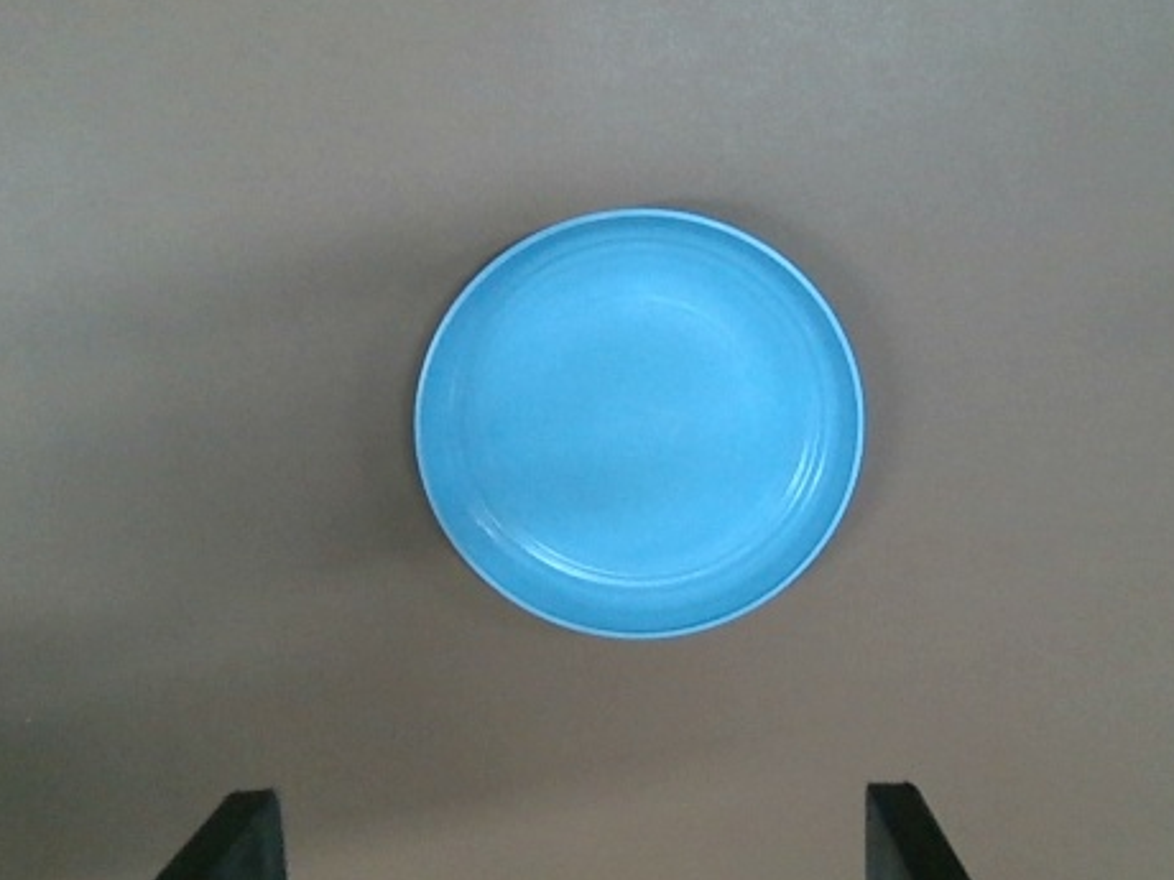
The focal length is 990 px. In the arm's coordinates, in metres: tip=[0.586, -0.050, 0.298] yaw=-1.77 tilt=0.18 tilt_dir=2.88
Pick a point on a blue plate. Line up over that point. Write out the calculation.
Blue plate: pixel (641, 399)
Where the gripper would land: (620, 383)
Offset right in the image ≈ 0.010 m
Offset up in the image ≈ -0.007 m
Image right, in the arm's axes = (cos(yaw), sin(yaw)) = (cos(-1.77), sin(-1.77)) = (-0.198, -0.980)
Image up, in the arm's axes = (-sin(yaw), cos(yaw)) = (0.980, -0.198)
Move = offset right * image right + offset up * image up = 0.010 * (-0.198, -0.980) + (-0.007) * (0.980, -0.198) = (-0.009, -0.008) m
New position = tip + move = (0.586, -0.050) + (-0.009, -0.008) = (0.577, -0.058) m
Length of the move = sqrt((-0.009)^2 + (-0.008)^2) = 0.012 m
Lined up before the move (within 0.02 m)? 0.012 < 0.02, so yes
